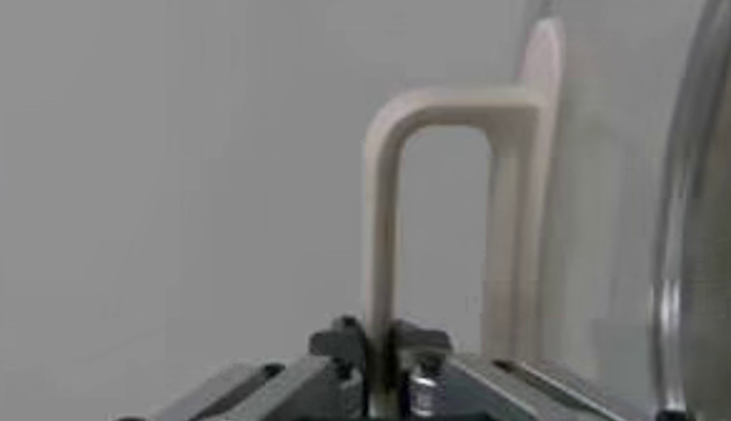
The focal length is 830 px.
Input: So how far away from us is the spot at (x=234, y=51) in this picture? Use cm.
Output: Approx. 53.2 centimeters
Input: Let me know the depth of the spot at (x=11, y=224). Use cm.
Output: Approx. 56.4 centimeters
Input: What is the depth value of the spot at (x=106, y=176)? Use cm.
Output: Approx. 55.3 centimeters
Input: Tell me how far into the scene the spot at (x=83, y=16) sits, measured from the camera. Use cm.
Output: Approx. 53.1 centimeters
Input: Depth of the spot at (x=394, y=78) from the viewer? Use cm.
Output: Approx. 53.5 centimeters
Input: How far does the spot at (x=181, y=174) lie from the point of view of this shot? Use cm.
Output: Approx. 55.1 centimeters
